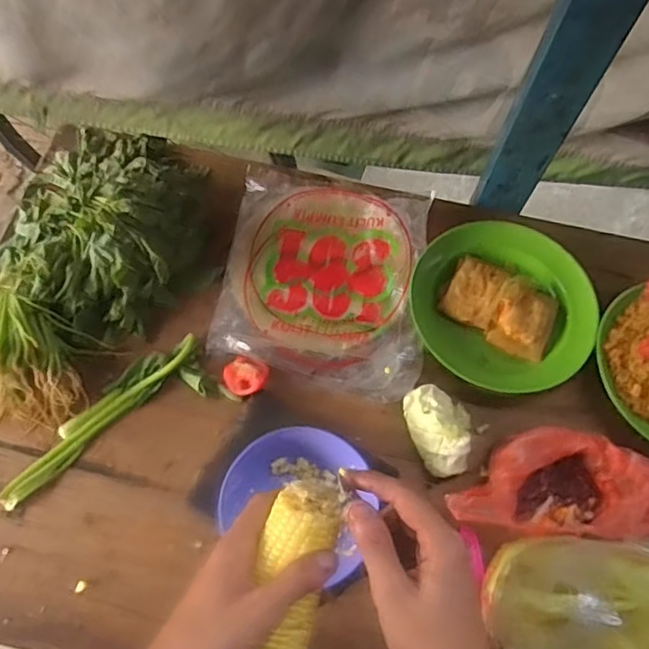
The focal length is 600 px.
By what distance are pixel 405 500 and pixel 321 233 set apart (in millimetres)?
457

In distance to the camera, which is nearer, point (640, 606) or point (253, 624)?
point (253, 624)

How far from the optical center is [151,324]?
70.7 cm

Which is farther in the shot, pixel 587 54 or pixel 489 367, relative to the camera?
pixel 489 367

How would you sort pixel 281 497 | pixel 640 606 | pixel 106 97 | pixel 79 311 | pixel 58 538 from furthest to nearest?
pixel 106 97 → pixel 79 311 → pixel 58 538 → pixel 640 606 → pixel 281 497

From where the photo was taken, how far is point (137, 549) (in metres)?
0.60

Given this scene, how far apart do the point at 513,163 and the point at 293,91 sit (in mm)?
456

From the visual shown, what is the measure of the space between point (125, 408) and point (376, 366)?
0.28 meters

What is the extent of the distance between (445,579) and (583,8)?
0.47m

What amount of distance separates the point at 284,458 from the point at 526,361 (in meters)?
0.31

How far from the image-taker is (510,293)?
72.3cm

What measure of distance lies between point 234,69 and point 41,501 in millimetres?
662

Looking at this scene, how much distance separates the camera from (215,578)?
375mm

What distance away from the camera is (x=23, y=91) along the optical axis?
3.549 feet

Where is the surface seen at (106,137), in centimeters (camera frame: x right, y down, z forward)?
(-30.1, -25.8, 82.8)

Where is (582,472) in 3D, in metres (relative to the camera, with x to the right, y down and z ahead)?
(0.279, 0.160, 0.648)

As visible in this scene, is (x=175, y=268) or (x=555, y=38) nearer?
(x=555, y=38)

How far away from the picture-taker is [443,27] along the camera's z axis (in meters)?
0.86

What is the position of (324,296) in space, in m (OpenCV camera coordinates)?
(0.000, -0.034, 0.734)

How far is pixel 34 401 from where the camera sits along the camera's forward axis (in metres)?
0.63

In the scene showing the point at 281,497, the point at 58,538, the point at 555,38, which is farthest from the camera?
the point at 58,538

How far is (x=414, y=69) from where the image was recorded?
3.088 feet

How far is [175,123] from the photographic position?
1.09 m
